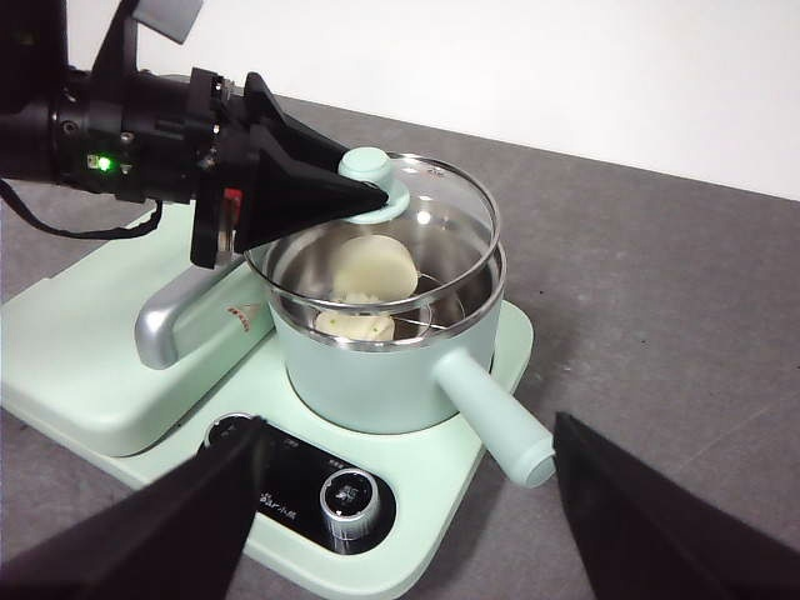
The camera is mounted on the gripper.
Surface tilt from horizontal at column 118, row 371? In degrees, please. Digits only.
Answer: 3
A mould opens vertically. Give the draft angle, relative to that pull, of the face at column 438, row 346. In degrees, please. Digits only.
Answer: 9
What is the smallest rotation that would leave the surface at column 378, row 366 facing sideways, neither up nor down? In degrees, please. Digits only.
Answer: 1
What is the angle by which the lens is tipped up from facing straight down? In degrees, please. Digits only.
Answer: 48
